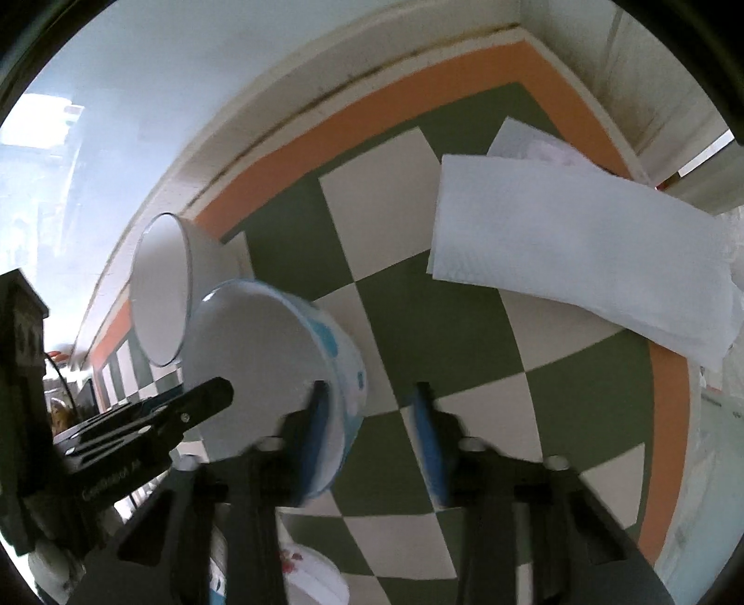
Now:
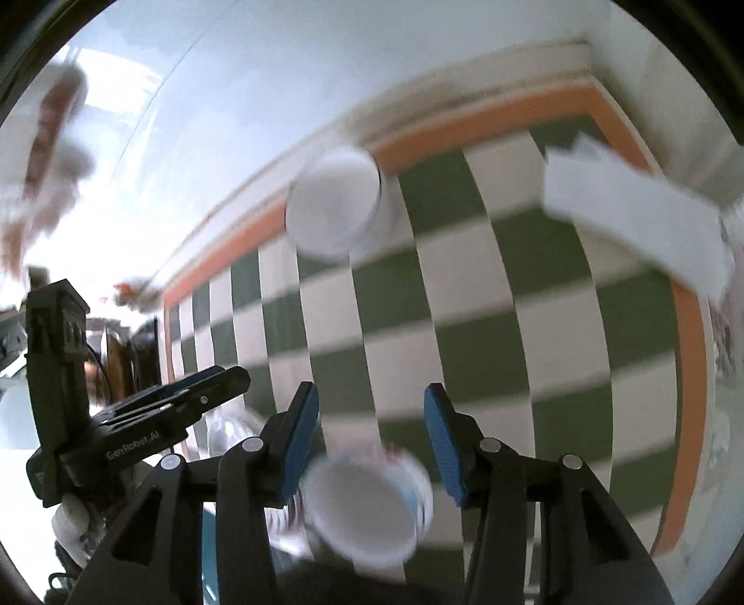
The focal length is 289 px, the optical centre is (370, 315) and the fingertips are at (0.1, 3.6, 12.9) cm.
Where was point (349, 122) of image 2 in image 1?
[184, 163]
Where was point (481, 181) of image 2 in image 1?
[342, 219]
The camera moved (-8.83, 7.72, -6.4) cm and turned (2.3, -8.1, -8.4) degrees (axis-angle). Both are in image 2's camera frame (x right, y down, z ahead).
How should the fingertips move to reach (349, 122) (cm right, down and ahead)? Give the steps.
In image 1: (184, 163)
Lens distortion: too large to triangulate
Depth by eye: about 25.3 cm
Right of the camera: about -2.1 cm
Down from the camera: about -20.2 cm
From the fingertips = (right, down, depth) - fingertips = (-2.1, -20.2, 25.3) - (0.1, 3.6, 12.9) = (-2.2, -23.8, 12.4) cm
Between the fingers? no
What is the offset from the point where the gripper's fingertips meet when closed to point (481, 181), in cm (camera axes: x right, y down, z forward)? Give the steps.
In image 1: (342, 219)
Lens distortion: too large to triangulate
Depth by eye: about 23.9 cm
Right of the camera: about 10.6 cm
Down from the camera: about -12.8 cm
From the fingertips = (right, down, depth) - fingertips = (10.6, -12.8, 23.9) - (0.1, 3.6, 12.9) = (10.5, -16.4, 11.0) cm
Between the fingers? no
